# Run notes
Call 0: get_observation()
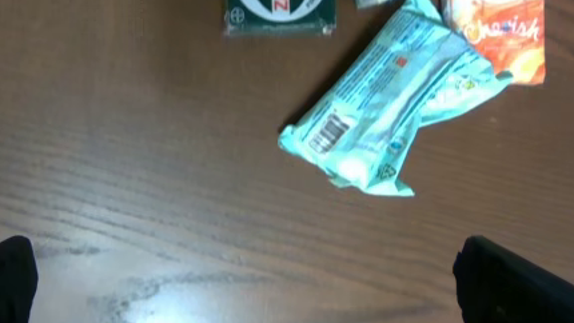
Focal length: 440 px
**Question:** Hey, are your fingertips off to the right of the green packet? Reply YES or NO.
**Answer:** NO.

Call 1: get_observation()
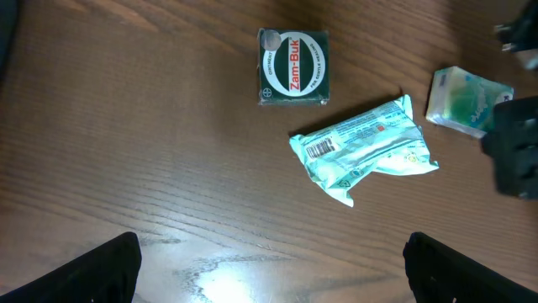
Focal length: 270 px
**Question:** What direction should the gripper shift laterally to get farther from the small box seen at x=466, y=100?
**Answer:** Left.

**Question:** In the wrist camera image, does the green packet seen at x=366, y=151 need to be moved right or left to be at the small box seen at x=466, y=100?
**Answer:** Right.

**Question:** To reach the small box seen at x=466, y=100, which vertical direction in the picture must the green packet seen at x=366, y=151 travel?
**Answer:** Up.

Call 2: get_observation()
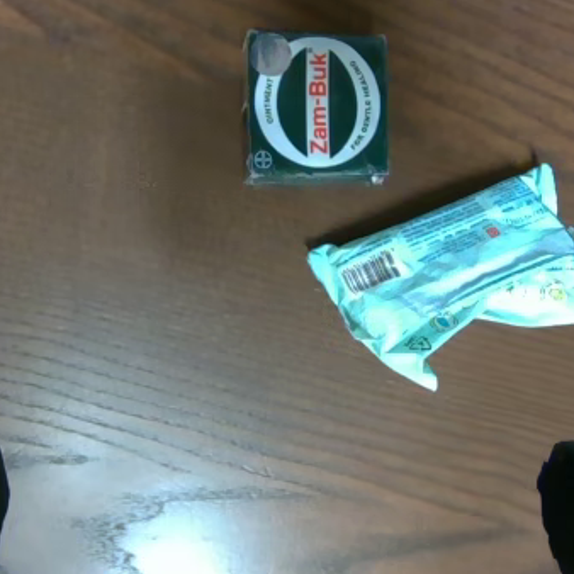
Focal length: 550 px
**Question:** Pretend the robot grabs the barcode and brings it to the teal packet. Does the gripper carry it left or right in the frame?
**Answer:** Right.

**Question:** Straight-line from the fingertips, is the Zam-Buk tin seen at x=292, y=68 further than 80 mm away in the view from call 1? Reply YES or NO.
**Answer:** YES.

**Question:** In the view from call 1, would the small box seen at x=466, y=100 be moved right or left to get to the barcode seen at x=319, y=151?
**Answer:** Left.

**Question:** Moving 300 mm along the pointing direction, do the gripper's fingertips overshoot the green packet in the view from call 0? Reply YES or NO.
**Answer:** YES.

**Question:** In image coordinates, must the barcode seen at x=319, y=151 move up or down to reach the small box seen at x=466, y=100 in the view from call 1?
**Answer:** Up.

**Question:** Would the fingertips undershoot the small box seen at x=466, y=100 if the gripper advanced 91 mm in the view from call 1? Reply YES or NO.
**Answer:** YES.

